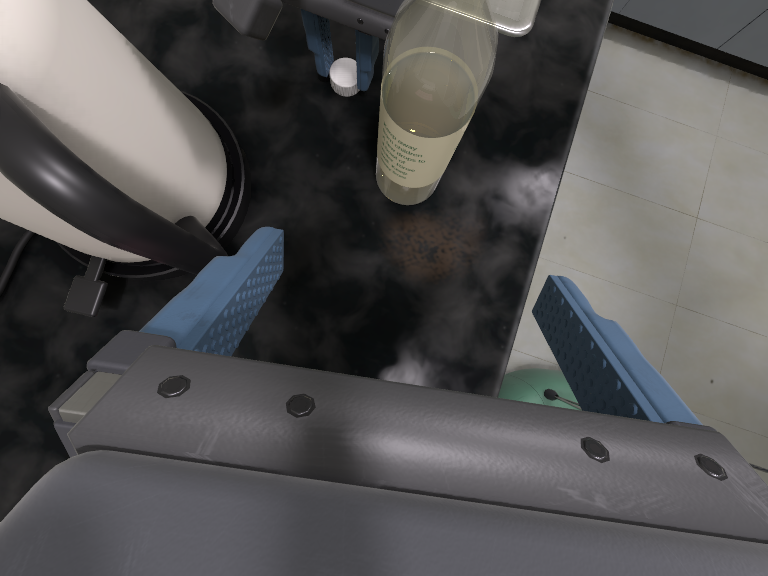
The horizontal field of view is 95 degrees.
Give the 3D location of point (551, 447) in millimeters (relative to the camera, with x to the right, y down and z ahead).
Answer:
(28, 27, 59)

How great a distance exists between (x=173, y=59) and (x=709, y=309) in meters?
1.58

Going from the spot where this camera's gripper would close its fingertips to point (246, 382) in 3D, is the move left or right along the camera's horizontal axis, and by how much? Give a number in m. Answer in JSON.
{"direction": "left", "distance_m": 0.036}

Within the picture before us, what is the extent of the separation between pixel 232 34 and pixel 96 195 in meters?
0.31

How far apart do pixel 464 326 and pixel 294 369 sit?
0.29m

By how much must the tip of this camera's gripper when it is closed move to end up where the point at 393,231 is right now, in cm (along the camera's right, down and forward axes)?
(-0.3, -4.9, 19.6)

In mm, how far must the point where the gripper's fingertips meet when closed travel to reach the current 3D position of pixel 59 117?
185

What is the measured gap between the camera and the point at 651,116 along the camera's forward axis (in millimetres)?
1263

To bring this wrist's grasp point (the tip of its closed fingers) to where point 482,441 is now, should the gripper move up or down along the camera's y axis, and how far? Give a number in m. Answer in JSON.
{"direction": "down", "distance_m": 0.032}

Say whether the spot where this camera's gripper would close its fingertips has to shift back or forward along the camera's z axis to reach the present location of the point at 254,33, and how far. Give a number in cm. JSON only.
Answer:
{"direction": "forward", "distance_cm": 4.6}

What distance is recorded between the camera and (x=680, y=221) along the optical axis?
48.20 inches

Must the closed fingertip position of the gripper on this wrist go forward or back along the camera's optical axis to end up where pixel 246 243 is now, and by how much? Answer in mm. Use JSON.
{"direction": "back", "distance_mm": 23}

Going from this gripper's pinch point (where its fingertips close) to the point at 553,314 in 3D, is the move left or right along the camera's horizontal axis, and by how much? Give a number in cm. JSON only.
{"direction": "right", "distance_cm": 5.4}

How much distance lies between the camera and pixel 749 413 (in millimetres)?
1162

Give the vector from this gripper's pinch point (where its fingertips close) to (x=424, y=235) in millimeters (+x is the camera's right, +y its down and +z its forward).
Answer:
(27, -45, 197)

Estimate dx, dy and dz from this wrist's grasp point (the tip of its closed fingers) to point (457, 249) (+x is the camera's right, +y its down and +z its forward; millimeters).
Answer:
(60, -31, 198)

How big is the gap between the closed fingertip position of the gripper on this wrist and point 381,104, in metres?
0.14

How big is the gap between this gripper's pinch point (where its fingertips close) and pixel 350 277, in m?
0.19

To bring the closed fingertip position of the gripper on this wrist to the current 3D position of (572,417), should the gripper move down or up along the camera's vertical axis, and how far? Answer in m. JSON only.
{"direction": "down", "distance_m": 0.031}

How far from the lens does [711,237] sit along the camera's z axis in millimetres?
1224
